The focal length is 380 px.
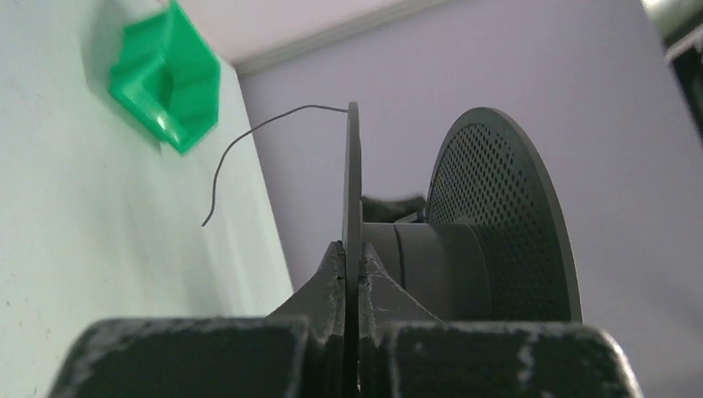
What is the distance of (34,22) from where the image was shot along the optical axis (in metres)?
0.393

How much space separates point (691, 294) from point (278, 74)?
1.031 metres

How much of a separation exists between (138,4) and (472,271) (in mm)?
666

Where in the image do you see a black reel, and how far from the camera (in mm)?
(505, 218), 150 mm

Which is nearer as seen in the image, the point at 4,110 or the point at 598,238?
the point at 4,110

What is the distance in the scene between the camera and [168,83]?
0.600 metres

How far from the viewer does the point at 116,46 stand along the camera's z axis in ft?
1.665

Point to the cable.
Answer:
(246,134)

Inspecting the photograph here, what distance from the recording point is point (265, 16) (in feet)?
2.702

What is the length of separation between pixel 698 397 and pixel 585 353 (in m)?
1.020

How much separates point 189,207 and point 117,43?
23.9 centimetres

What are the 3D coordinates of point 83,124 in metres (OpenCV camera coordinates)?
(-0.288, -0.080, 0.412)

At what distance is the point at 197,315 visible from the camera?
501 millimetres

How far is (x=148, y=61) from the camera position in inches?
17.92

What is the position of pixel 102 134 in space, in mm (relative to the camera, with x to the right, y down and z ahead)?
(-282, -74, 437)

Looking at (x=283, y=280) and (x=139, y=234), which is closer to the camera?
(x=139, y=234)

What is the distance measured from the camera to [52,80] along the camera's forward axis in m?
0.391

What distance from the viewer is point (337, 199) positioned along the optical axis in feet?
3.002

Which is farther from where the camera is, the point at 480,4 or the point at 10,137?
the point at 480,4
